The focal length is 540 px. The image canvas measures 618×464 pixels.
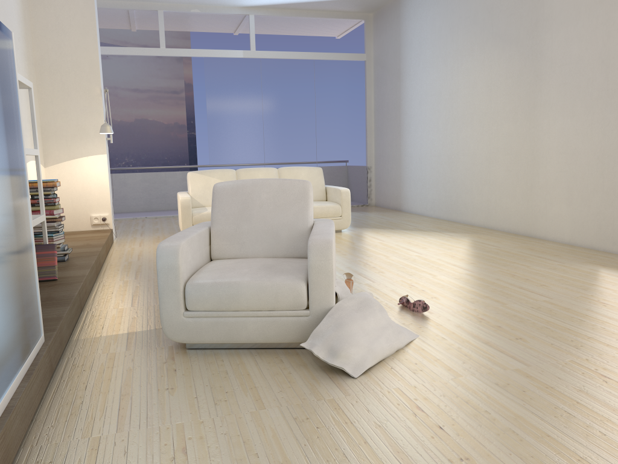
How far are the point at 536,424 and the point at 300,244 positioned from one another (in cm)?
169

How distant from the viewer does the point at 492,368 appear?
2466mm

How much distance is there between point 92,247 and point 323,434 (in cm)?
405

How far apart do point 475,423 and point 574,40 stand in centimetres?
474

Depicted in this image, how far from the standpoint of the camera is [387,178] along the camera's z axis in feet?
32.1

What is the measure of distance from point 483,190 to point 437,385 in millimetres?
5123

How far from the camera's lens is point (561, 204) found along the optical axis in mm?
5664

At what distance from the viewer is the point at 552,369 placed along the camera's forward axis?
2434 mm

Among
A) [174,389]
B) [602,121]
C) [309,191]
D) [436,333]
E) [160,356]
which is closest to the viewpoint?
[174,389]

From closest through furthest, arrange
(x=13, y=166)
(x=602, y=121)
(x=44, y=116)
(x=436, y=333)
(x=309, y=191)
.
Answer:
(x=13, y=166)
(x=436, y=333)
(x=309, y=191)
(x=602, y=121)
(x=44, y=116)

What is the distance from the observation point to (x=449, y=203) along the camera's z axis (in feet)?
25.6

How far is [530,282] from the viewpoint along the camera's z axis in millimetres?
4048

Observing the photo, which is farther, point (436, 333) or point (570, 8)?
point (570, 8)

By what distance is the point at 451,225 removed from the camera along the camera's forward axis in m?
7.32

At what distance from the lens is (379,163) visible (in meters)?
10.1

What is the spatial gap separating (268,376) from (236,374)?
0.15m

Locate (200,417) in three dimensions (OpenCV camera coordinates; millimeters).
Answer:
(-422, 719, 2073)

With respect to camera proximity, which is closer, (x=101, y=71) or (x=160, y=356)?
(x=160, y=356)

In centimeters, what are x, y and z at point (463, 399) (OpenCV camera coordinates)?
(62, 68, 217)

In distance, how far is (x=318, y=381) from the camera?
2376mm

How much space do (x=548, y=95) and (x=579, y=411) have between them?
4.55 metres

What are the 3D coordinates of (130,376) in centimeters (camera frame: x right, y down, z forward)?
(-83, 67, 250)
